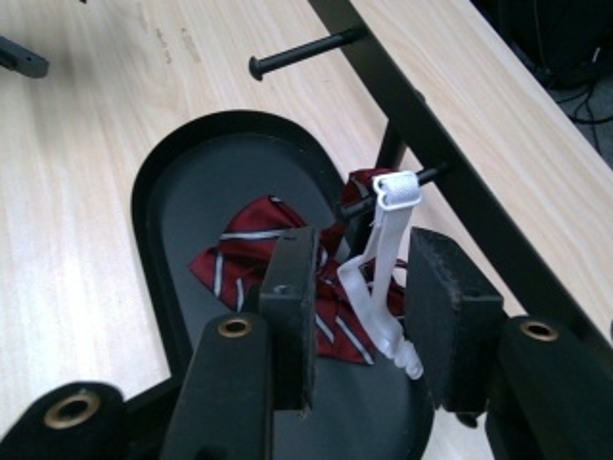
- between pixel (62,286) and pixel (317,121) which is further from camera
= pixel (317,121)
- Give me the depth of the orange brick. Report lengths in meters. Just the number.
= Not in frame.
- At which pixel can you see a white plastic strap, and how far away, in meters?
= (382,275), 0.166 m
